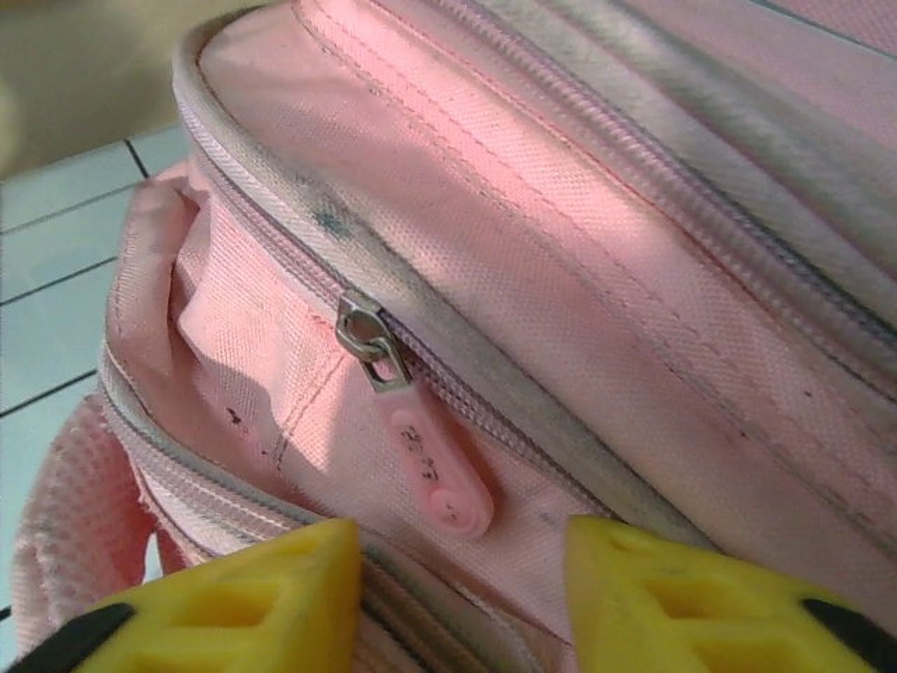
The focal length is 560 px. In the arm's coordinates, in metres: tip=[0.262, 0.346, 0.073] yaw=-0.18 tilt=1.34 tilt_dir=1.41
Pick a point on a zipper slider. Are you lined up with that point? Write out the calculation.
Zipper slider: at (450, 491)
Going straight down, the gripper lands at: (460, 546)
Error right in the image ≈ -0.001 m
Error up in the image ≈ 0.003 m
Image right, in the arm's axes = (cos(yaw), sin(yaw)) = (cos(-0.18), sin(-0.18)) = (0.984, -0.179)
Image up, in the arm's axes = (-sin(yaw), cos(yaw)) = (0.179, 0.984)
Move = error right · image right + error up · image up = -0.001 · (0.984, -0.179) + 0.003 · (0.179, 0.984) = (0.000, 0.003) m
Target = tip + move = (0.262, 0.346) + (0.000, 0.003) = (0.262, 0.349) m
Length of the move = √(0.000² + 0.003²) = 0.003 m
Lined up (within 0.02 m)? 0.003 < 0.02, so yes
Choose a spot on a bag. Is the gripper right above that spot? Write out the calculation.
Bag: at (484, 272)
Going straight down, the gripper lands at: (460, 546)
Error right in the image ≈ 0.009 m
Error up in the image ≈ 0.026 m
Image right, in the arm's axes = (cos(yaw), sin(yaw)) = (cos(-0.18), sin(-0.18)) = (0.984, -0.179)
Image up, in the arm's axes = (-sin(yaw), cos(yaw)) = (0.179, 0.984)
Move = error right · image right + error up · image up = 0.009 · (0.984, -0.179) + 0.026 · (0.179, 0.984) = (0.014, 0.024) m
Target = tip + move = (0.262, 0.346) + (0.014, 0.024) = (0.276, 0.370) m
Length of the move = √(0.014² + 0.024²) = 0.028 m
Lined up (within 0.02 m)? 0.028 ≥ 0.02, so no
